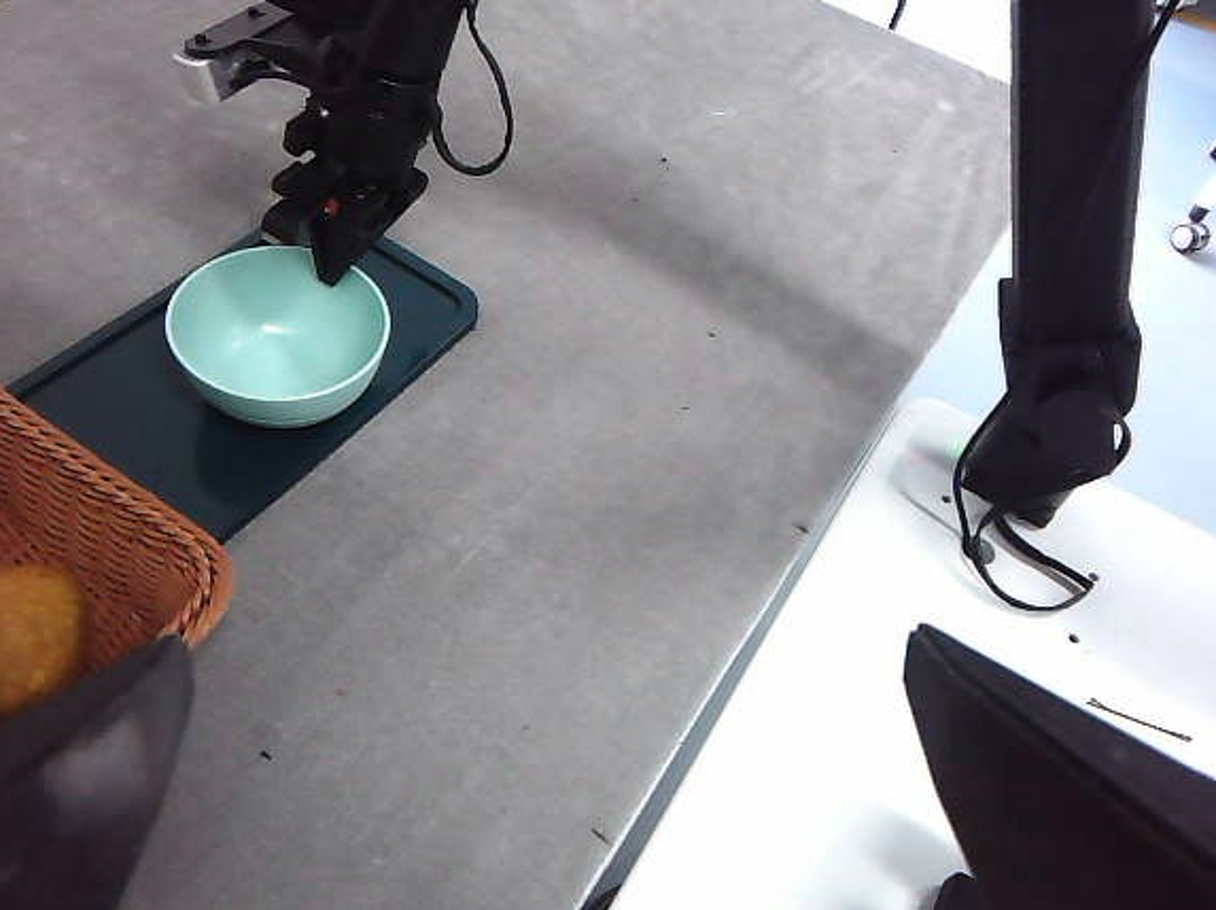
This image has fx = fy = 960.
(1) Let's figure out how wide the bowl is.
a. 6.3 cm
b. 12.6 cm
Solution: b. 12.6 cm
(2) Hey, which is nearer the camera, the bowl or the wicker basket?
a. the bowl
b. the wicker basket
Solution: b. the wicker basket
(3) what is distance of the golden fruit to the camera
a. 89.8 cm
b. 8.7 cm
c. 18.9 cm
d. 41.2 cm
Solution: d. 41.2 cm
